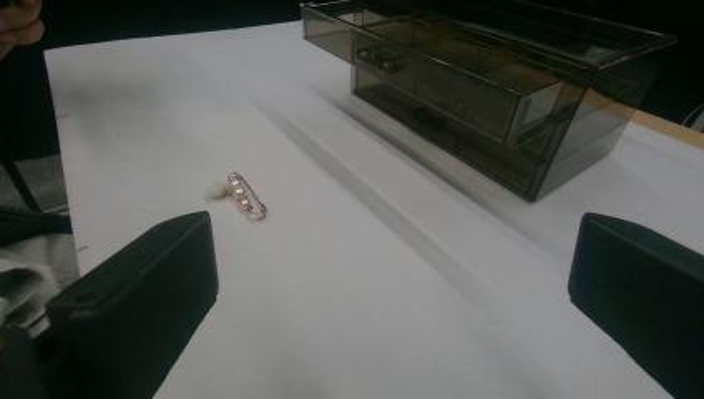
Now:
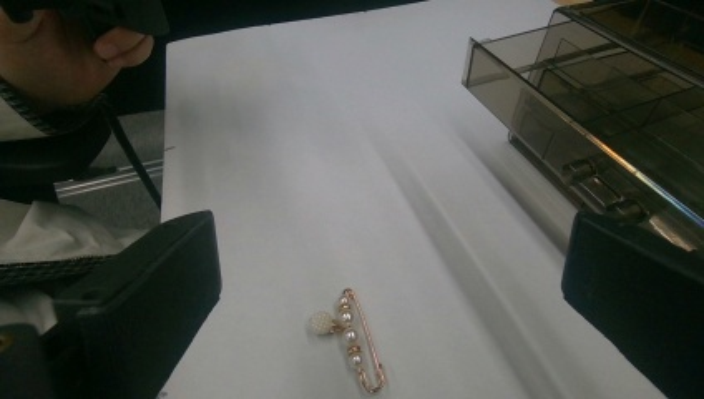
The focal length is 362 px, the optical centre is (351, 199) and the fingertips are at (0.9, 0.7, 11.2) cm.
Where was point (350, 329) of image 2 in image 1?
[239, 188]
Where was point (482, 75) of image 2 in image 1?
[318, 33]
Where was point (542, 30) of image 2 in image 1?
[354, 2]
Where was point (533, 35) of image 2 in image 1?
[350, 5]
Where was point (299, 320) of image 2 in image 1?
[197, 191]
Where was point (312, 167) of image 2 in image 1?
[201, 116]
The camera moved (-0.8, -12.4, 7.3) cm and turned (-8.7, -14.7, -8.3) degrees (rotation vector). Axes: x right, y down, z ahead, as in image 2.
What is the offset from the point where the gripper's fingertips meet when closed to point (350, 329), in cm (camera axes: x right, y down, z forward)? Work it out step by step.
In image 1: (239, 188)
Lens distortion: small
With the camera's turn undone = (239, 188) rotated by (8.7, 14.7, 8.3) degrees = (341, 125)
Shift in y = 125 - 329 = -204 px
Pixels from centre = 125 - 199 = -74 px
Depth = (focal length * move down - pixels from centre * move ahead) / shift = (362 * (-12.4) - (-74) * 7.3) / (-204) = (-4488.8 - (-540.2)) / (-204) = -3948.6 / (-204) = 19.4 cm
Right of the camera = (x - centre x) * depth / focal length = (350 - 351) * 19.4 / 362 = -0.1 cm
Down from the camera = (y - centre y) * depth / focal length = (329 - 199) * 19.4 / 362 = 7.0 cm
Offset = (right, down, depth) - fingertips = (-0.1, 7.0, 19.4) - (0.9, 0.7, 11.2) = (-1.0, 6.3, 8.2) cm
Between the fingers? no
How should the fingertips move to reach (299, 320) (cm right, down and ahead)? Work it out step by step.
In image 1: (197, 191)
Lens distortion: small
With the camera's turn undone = (197, 191) rotated by (8.7, 14.7, 8.3) degrees = (302, 123)
Shift in y = 123 - 320 = -197 px
Pixels from centre = 123 - 199 = -76 px
Depth = (focal length * move down - pixels from centre * move ahead) / shift = (362 * (-12.4) - (-76) * 7.3) / (-197) = (-4488.8 - (-554.8)) / (-197) = -3934 / (-197) = 20.0 cm
Right of the camera = (x - centre x) * depth / focal length = (299 - 351) * 20.0 / 362 = -2.9 cm
Down from the camera = (y - centre y) * depth / focal length = (320 - 199) * 20.0 / 362 = 6.7 cm
Offset = (right, down, depth) - fingertips = (-2.9, 6.7, 20.0) - (0.9, 0.7, 11.2) = (-3.8, 6.0, 8.8) cm
Between the fingers? no
